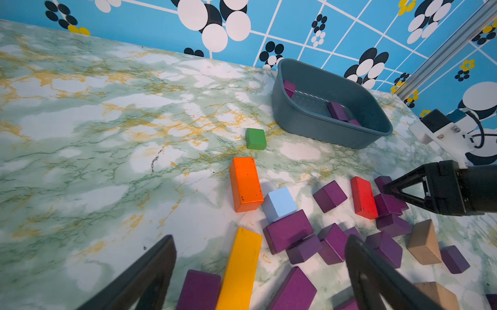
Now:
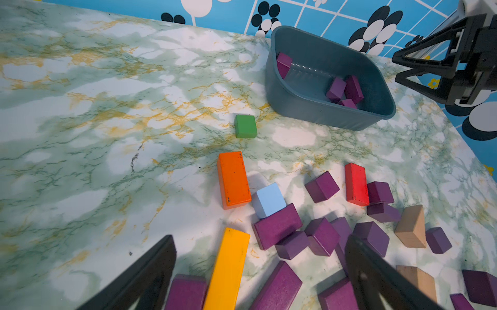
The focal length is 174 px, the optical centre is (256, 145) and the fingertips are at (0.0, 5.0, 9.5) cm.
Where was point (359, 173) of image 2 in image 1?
[364, 186]
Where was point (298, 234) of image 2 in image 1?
[309, 238]
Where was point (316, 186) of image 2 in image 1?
[324, 193]
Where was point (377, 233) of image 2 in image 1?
[388, 244]
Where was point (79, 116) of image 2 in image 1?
[109, 121]
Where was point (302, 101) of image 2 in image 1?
[307, 116]
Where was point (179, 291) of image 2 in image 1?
[194, 285]
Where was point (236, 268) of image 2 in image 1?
[250, 267]
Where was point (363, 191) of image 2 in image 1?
[371, 203]
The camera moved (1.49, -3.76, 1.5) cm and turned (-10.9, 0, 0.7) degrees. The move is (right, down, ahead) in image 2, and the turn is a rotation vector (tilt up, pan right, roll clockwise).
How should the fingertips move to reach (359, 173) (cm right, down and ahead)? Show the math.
Match in image 1: (364, 186)
Lens distortion: small, but non-square pixels can throw off triangulation
Depth ≈ 29.2 cm
Right of the camera ≈ 17.1 cm
Down from the camera ≈ 4.5 cm
From the fingertips = (right, down, depth) - fingertips = (17.1, 4.5, 29.2) - (0.0, 5.0, 9.5) = (17.1, -0.5, 19.7) cm
Between the fingers? no
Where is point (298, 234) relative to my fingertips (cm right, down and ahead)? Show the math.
Match in image 1: (309, 238)
Lens distortion: small
Without the rotation = (309, 238) rotated by (10.9, 0, -0.7) degrees = (306, 198)
Shift in y = 198 - 234 = -36 px
Pixels from centre = 198 - 145 = 53 px
Depth = (focal length · move down - pixels from centre · move ahead) / shift = (174 · (-3.76) - 53 · 1.5) / (-36) = (-654.24 - 79.5) / (-36) = -733.74 / (-36) = 20.4 cm
Right of the camera ≈ 4.9 cm
Down from the camera ≈ 9.8 cm
From the fingertips = (right, down, depth) - fingertips = (4.9, 9.8, 20.4) - (0.0, 5.0, 9.5) = (4.9, 4.8, 10.9) cm
Between the fingers? no
